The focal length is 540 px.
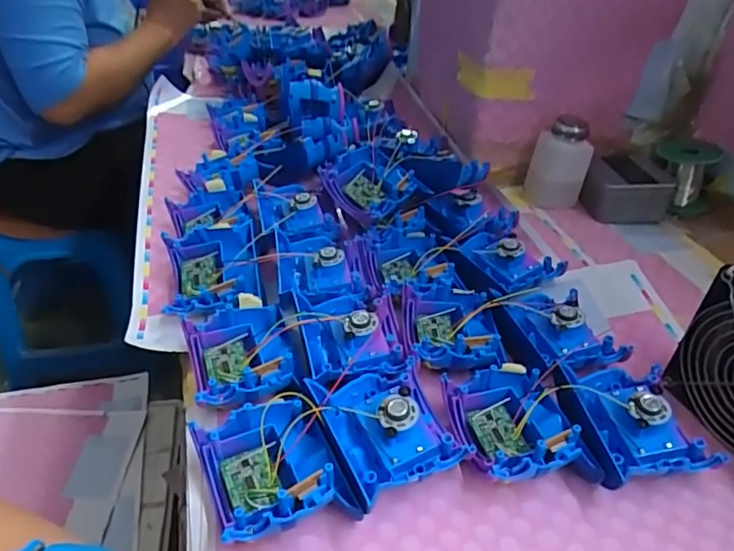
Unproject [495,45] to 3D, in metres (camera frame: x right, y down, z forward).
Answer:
(0.138, -0.247, 0.585)

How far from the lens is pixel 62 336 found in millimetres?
1458

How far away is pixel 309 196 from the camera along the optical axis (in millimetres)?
543

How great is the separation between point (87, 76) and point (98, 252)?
1.212 feet

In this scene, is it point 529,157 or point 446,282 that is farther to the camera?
point 529,157

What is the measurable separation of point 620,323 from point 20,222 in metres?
1.057

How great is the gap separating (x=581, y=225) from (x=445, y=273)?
0.251m

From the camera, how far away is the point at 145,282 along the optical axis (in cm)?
50.2

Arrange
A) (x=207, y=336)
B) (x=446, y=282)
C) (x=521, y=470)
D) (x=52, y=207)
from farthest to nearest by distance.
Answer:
(x=52, y=207) → (x=446, y=282) → (x=207, y=336) → (x=521, y=470)

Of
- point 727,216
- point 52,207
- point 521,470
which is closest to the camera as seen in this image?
point 521,470

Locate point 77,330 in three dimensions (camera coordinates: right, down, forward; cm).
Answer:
(-77.2, 14.7, 144.7)

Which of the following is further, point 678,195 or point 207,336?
point 678,195

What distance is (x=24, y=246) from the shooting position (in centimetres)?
105.8

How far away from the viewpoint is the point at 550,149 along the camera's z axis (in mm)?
633

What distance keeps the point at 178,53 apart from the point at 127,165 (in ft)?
0.774

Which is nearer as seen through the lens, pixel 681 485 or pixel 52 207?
pixel 681 485

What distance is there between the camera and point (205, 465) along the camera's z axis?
0.337 m

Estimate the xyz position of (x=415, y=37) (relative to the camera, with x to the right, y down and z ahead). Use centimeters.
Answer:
(7.1, -34.8, 79.4)

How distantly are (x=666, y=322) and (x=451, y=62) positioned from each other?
1.504 ft

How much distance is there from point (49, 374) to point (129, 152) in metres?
0.535

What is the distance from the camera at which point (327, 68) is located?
776 mm

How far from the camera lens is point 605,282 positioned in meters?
0.530

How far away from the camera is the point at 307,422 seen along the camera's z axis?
34.7cm
